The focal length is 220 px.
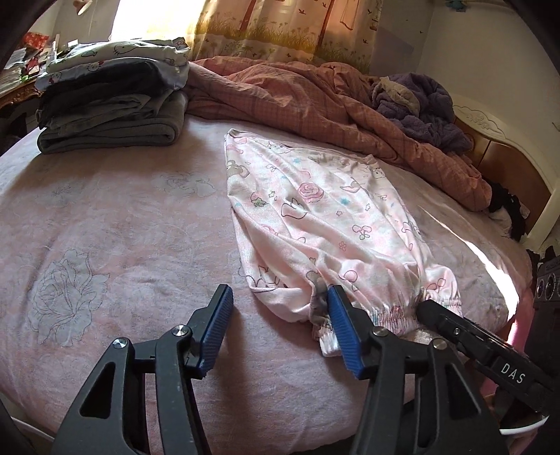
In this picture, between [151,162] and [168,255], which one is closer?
[168,255]

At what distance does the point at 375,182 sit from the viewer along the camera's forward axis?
0.304m

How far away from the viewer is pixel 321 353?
0.370 ft

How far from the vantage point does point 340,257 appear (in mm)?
145

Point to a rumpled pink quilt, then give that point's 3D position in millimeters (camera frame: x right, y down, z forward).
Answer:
(315,91), at (96, -377, 474)

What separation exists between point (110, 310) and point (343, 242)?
0.541 ft

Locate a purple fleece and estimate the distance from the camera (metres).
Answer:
(424, 103), 0.548 metres

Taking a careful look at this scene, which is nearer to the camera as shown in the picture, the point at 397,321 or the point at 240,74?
the point at 397,321

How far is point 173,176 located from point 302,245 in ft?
0.561

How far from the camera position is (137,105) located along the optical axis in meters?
0.221

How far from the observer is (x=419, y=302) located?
13.1cm

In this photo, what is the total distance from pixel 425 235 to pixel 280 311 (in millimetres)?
252

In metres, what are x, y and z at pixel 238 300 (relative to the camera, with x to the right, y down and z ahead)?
(-0.025, 0.042, 0.128)

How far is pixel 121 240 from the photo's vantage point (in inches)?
5.25

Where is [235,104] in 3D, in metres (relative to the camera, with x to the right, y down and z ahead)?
(-0.102, -0.299, 0.428)

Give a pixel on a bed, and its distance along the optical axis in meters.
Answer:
[116, 224], 0.142 meters

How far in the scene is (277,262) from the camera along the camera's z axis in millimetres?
142

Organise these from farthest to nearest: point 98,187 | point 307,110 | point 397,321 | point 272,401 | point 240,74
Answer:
point 240,74 → point 307,110 → point 98,187 → point 397,321 → point 272,401

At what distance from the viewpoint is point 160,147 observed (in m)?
0.271

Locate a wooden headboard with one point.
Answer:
(504,164)

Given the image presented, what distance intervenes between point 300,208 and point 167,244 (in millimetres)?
117
